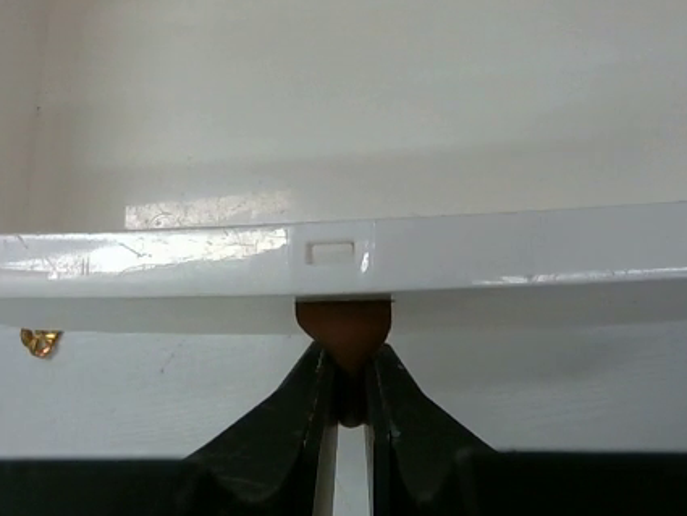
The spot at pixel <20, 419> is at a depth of 36.2cm.
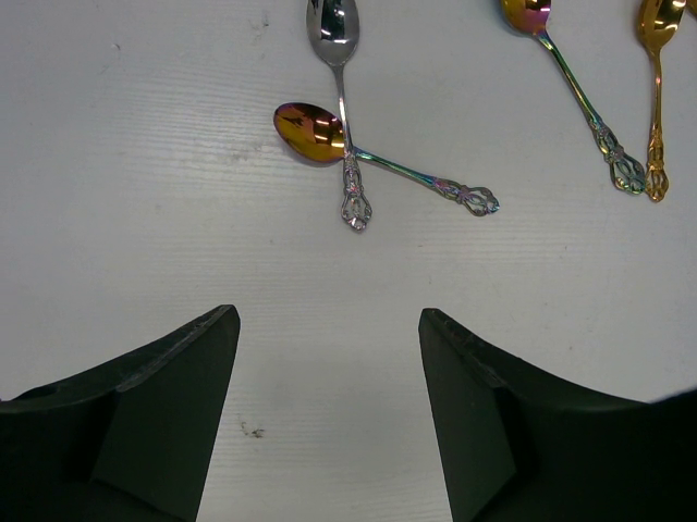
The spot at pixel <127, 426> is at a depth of 7.5cm.
